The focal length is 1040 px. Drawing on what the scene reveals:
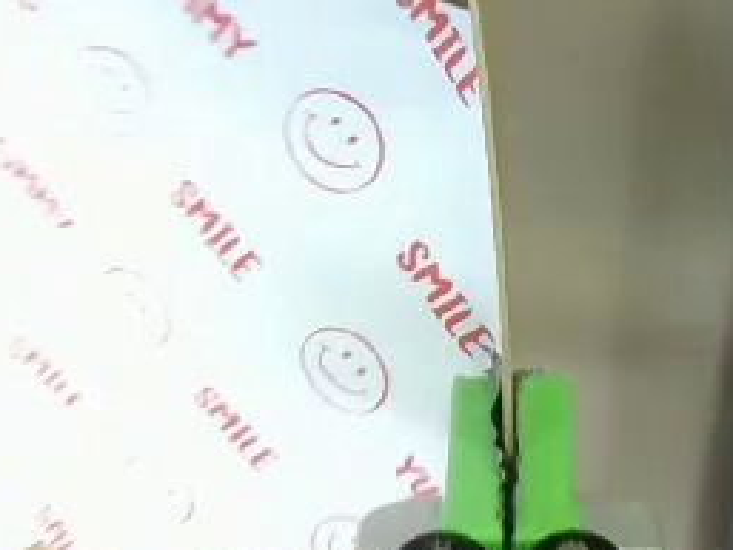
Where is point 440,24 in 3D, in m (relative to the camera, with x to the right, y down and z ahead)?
(0.010, -0.034, 0.139)

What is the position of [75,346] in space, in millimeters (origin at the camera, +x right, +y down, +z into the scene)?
(-54, 14, 188)

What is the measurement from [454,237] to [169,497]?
84mm

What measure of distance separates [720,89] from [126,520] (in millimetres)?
169

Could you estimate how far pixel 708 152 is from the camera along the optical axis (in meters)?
0.25

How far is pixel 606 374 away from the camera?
284mm

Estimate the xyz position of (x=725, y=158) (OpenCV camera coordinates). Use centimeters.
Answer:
(9.0, -2.9, 24.7)

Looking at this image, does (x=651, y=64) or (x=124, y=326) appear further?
(x=651, y=64)

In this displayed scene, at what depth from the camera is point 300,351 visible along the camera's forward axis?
172 millimetres

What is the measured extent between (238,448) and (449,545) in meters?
0.08

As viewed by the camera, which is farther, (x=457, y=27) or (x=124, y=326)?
(x=124, y=326)

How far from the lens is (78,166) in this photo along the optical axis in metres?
0.17

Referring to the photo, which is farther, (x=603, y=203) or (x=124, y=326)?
(x=603, y=203)

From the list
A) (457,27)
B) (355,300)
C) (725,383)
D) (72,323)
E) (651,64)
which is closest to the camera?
(457,27)

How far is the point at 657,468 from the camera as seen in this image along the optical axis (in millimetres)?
294

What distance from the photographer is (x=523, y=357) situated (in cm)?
28.8

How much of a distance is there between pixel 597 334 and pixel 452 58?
15.4 cm

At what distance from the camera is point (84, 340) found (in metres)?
0.19

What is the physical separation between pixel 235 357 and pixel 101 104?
0.05 m

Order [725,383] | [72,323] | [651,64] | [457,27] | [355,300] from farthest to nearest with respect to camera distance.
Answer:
[725,383] → [651,64] → [72,323] → [355,300] → [457,27]

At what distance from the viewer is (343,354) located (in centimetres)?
17.0

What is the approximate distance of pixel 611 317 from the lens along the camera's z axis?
10.85 inches

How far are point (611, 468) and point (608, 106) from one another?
0.369 ft
